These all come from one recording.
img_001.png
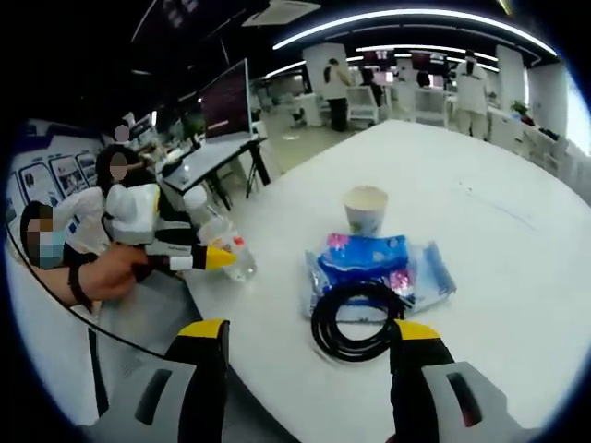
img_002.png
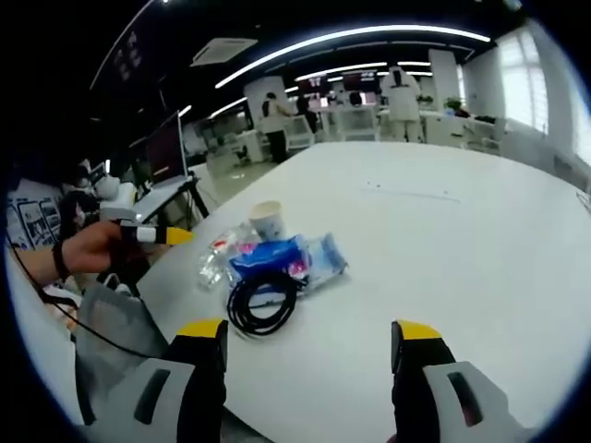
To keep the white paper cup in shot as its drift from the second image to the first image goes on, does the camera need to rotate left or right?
right
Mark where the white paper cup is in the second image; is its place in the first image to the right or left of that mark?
right
